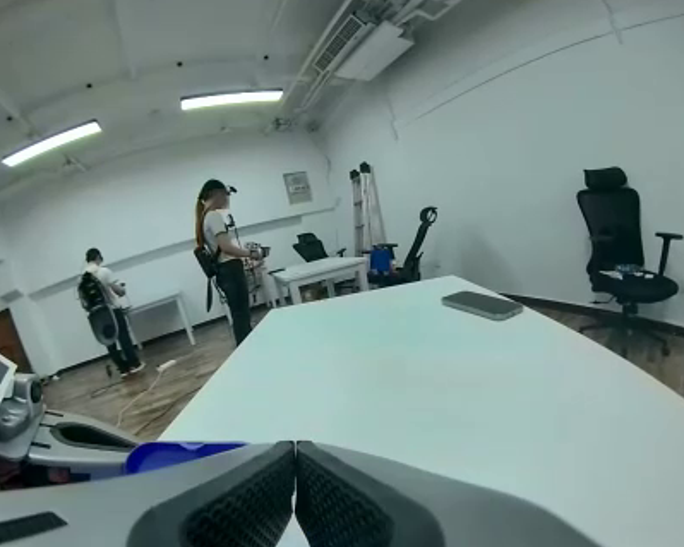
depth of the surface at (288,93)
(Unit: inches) 125.6 inches
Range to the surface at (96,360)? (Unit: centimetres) 285.9 centimetres
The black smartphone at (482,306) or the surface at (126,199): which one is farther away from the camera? the surface at (126,199)
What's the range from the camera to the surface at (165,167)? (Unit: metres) 3.469 metres
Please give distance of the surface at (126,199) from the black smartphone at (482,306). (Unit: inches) 183.1 inches
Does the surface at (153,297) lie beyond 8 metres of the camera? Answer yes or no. no
